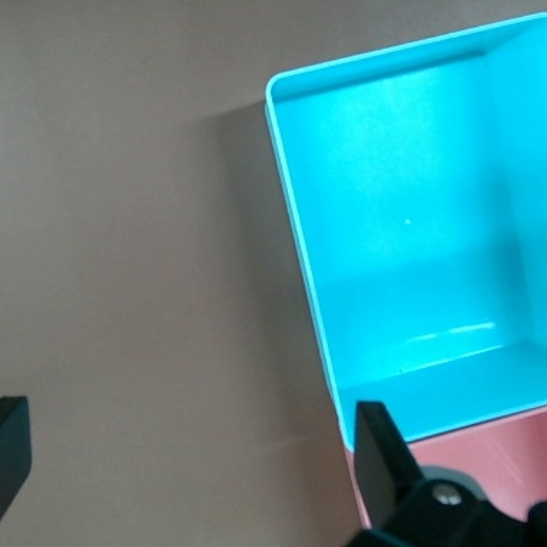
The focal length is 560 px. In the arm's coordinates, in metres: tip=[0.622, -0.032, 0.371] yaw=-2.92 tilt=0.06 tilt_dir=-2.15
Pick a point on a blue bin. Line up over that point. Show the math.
Blue bin: at (428, 155)
Where the gripper would land: (203, 244)
Gap right in the image ~ 0.222 m
Gap up in the image ~ 0.084 m
Image right, in the arm's axes = (cos(yaw), sin(yaw)) = (cos(-2.92), sin(-2.92)) = (-0.976, -0.220)
Image up, in the arm's axes = (-sin(yaw), cos(yaw)) = (0.220, -0.976)
Move = gap right * image right + gap up * image up = 0.222 * (-0.976, -0.220) + 0.084 * (0.220, -0.976) = (-0.198, -0.131) m
Goal = tip + move = (0.622, -0.032) + (-0.198, -0.131) = (0.424, -0.163) m
Distance to move = sqrt((-0.198)**2 + (-0.131)**2) = 0.237 m
Already lined up (within 0.02 m)? 0.237 >= 0.02, so no
